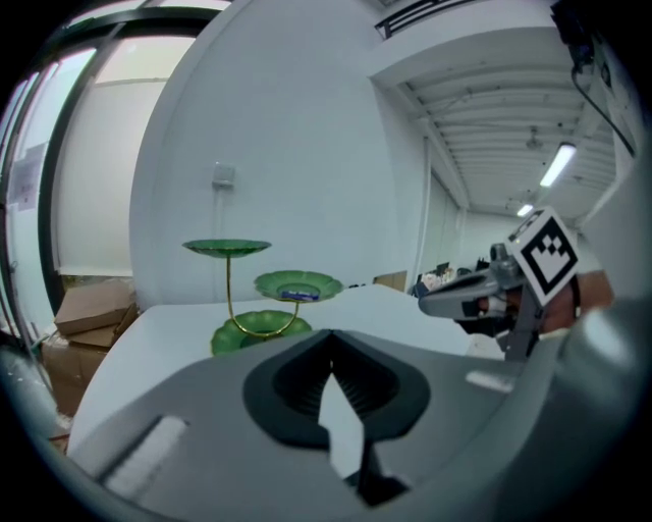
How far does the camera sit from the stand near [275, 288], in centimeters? 34.8 centimeters.
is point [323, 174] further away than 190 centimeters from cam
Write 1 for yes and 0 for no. 0
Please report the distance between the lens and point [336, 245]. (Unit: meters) 0.920 meters.
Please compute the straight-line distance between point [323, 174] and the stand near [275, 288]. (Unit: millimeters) 684 millimeters.
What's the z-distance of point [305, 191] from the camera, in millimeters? 737 millimeters.
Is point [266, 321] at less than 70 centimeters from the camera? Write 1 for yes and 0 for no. 1
